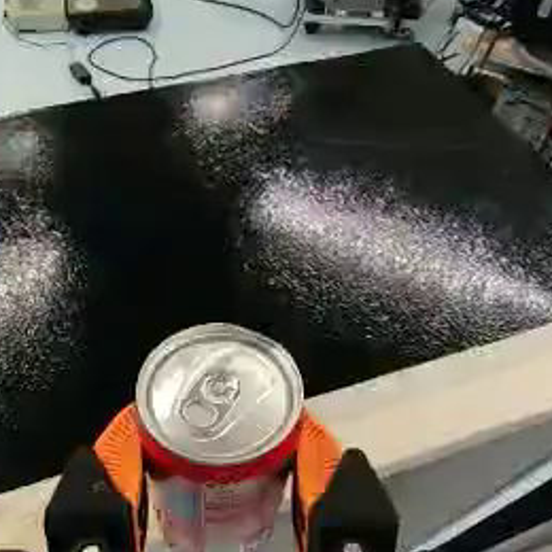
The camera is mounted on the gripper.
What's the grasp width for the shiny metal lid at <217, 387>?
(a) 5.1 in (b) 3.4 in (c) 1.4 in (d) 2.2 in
(d)
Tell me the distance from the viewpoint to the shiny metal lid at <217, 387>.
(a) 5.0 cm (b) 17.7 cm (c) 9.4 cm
(b)
